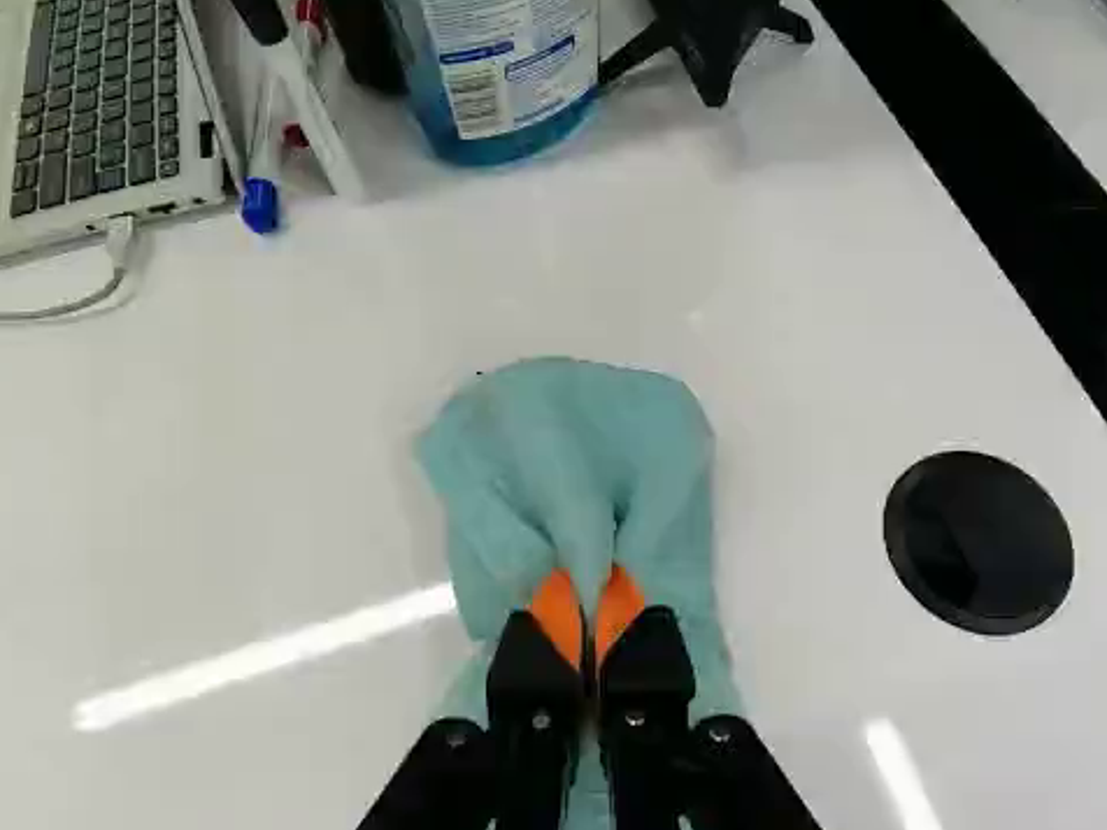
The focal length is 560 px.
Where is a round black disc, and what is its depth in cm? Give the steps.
Location: (977, 540)
Endpoints: (887, 497), (1068, 588)
Span in the image = √((1068 - 887)² + (588 - 497)²) = 203 px
Actual span ≈ 9.2 cm
Distance = focal length · actual span / span in the image = 560 · 9.2 / 203 = 25.4 cm
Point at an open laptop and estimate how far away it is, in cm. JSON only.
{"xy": [94, 68], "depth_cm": 34.8}
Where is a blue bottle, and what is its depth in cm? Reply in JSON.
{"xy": [505, 56], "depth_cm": 27.9}
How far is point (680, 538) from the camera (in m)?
0.20
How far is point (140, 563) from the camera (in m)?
0.27
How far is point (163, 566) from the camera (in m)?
0.27
